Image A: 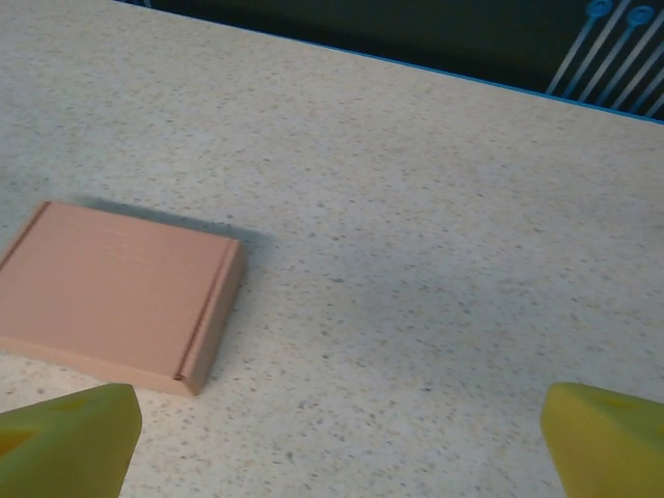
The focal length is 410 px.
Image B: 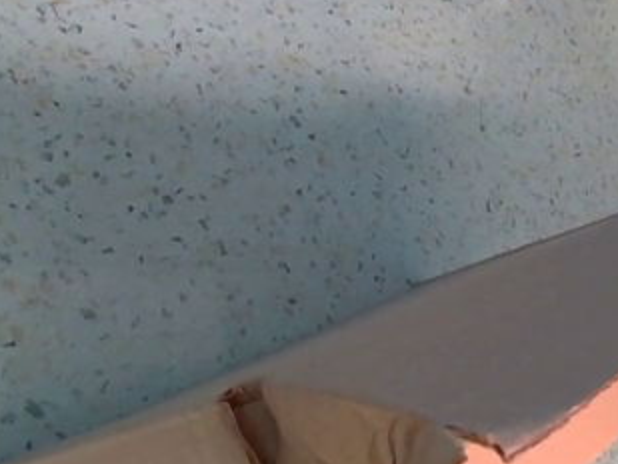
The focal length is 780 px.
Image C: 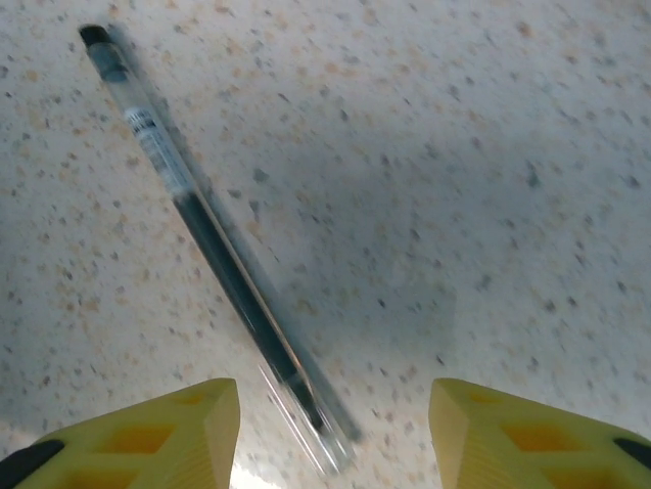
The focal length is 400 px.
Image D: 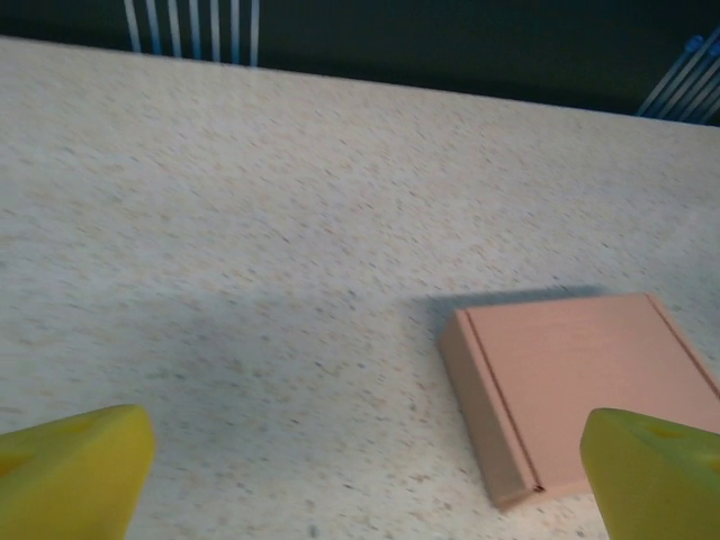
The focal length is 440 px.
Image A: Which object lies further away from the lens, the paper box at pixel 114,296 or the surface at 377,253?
Of the paper box at pixel 114,296 and the surface at 377,253, the more distant from the viewpoint is the surface at 377,253.
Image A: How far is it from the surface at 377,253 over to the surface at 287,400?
The real-world distance between the surface at 377,253 and the surface at 287,400 is approximately 134 mm.
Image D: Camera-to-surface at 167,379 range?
The range from the camera to the surface at 167,379 is 237 mm.
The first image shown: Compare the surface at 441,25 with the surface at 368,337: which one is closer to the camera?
Of the surface at 441,25 and the surface at 368,337, the lower depth value goes to the surface at 368,337.
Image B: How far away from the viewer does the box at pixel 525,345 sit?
By my estimate, the box at pixel 525,345 is 109 mm from the camera.
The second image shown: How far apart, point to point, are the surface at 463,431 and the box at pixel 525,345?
The distance of the surface at 463,431 from the box at pixel 525,345 is about 31 mm.
